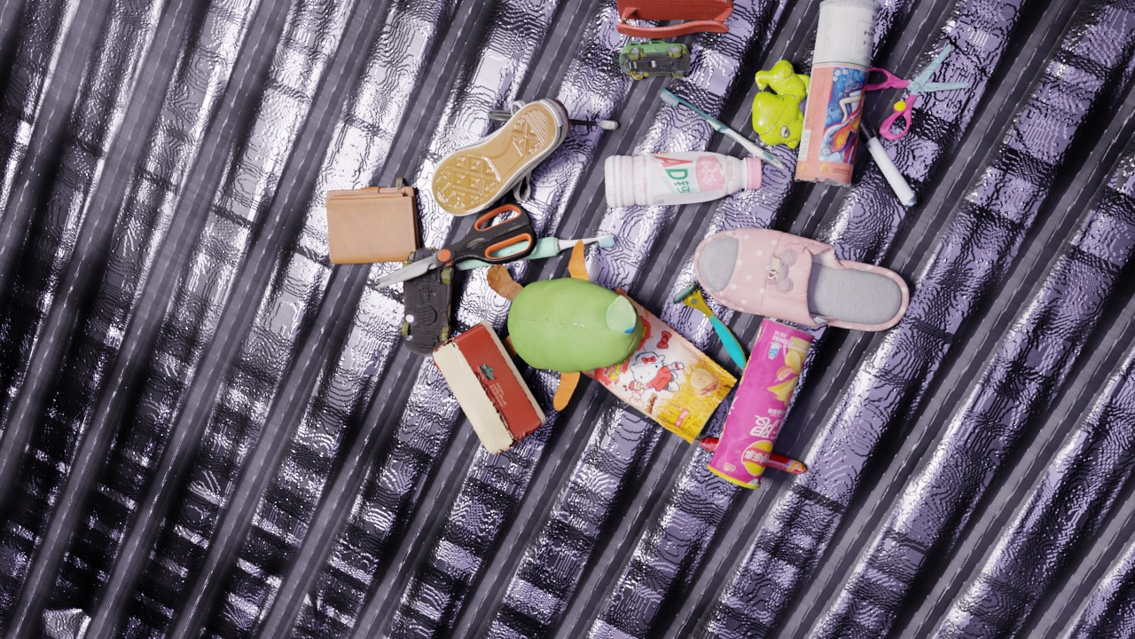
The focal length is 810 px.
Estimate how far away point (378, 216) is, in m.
1.130
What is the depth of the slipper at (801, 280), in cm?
104.1
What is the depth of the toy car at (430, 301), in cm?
114.2
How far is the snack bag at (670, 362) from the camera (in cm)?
109.4
